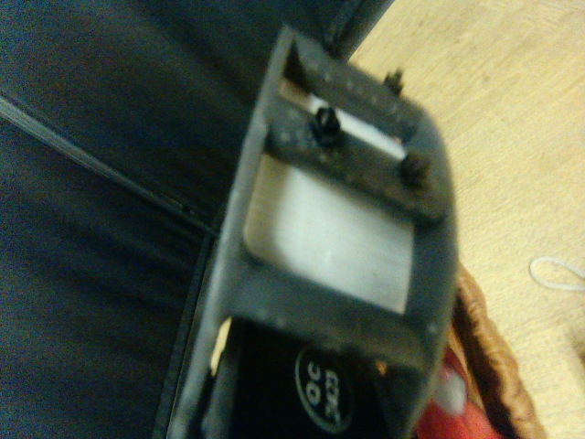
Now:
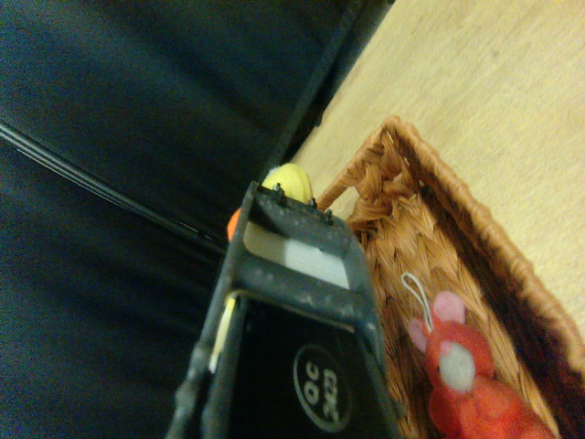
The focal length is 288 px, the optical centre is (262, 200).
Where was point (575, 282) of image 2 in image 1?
[524, 307]
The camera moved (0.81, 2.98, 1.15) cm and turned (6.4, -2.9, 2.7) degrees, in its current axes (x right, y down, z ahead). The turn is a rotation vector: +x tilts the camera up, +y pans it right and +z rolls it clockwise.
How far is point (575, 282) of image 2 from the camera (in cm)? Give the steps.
Same point in image 1: (524, 307)
Lens distortion: too large to triangulate
Depth ~ 12.7 cm
